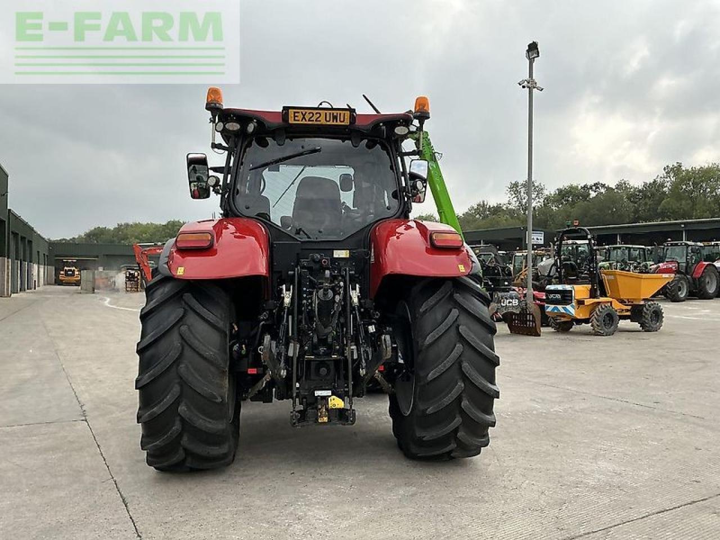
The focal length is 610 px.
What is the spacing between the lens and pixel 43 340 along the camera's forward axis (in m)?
12.0

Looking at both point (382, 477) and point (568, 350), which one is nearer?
point (382, 477)

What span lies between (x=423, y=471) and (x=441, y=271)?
1.29 meters

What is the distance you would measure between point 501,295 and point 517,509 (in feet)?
32.1

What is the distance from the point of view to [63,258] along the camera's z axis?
237 feet

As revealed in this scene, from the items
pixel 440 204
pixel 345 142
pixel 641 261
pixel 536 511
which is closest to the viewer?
pixel 536 511

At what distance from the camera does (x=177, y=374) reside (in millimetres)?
3586

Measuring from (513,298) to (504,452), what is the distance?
8449mm

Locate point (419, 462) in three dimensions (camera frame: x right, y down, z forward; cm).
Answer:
(40, 129, 405)

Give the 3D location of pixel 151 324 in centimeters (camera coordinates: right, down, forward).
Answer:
(-127, 33, 371)

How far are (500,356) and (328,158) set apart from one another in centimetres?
616

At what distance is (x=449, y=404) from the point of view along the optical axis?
3777mm

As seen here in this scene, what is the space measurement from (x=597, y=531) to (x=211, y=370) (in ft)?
7.50

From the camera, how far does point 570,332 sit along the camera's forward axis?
43.4ft

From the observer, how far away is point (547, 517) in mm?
3221

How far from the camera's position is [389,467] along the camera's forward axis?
3.97 meters

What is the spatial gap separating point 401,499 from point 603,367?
5975mm

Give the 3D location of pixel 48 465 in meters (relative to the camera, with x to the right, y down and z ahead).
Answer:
(-2.12, 1.33, 4.13)

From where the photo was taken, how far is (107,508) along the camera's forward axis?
11.0 ft

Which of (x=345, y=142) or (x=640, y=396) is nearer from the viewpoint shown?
(x=345, y=142)

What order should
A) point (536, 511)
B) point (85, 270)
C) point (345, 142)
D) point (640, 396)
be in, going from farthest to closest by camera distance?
1. point (85, 270)
2. point (640, 396)
3. point (345, 142)
4. point (536, 511)

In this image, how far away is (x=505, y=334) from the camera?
1284 centimetres

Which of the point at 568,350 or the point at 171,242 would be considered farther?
the point at 568,350
